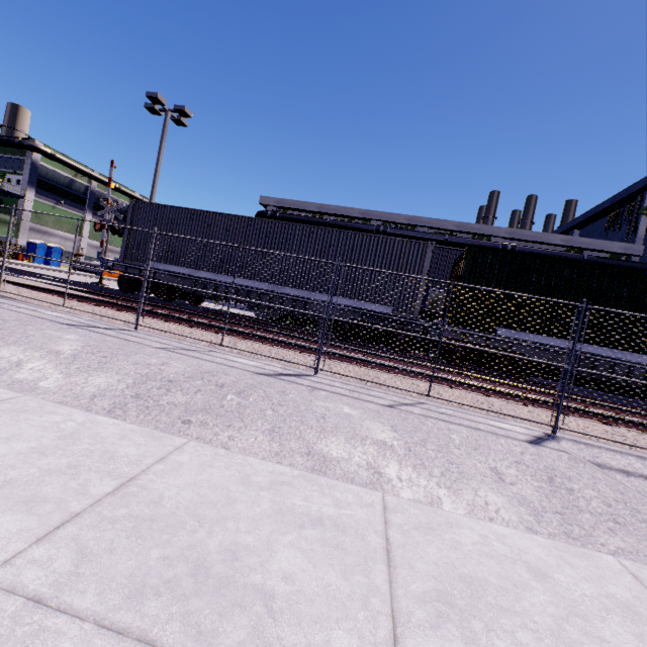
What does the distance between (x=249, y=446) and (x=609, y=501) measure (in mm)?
4083

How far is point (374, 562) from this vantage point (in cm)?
147

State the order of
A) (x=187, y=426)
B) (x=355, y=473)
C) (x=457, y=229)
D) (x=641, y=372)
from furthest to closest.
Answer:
(x=457, y=229), (x=641, y=372), (x=187, y=426), (x=355, y=473)

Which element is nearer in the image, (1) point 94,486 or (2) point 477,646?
(2) point 477,646

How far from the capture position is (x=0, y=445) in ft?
5.81

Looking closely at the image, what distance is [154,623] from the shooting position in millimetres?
1019

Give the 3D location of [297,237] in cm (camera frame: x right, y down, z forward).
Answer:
(-96, -320, 1199)

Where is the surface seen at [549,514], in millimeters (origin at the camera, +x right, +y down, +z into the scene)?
(2278, 1921, 3262)

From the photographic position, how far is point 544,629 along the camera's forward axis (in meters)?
1.29

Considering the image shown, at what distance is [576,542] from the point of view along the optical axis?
2.85 meters

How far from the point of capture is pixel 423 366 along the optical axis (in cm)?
902

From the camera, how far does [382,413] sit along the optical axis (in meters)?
4.54

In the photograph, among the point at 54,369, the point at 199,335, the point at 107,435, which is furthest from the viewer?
the point at 199,335

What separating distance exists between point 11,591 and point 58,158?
186 ft

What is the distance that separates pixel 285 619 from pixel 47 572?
2.74 ft

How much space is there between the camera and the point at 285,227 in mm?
12109

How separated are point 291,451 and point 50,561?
2.33 m

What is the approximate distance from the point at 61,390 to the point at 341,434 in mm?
3324

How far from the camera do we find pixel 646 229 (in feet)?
79.6

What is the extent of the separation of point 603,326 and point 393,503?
37.2 ft

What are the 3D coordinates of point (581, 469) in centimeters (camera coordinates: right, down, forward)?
(330, 187, 413)

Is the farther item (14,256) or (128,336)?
(14,256)

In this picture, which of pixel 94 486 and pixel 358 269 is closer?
pixel 94 486
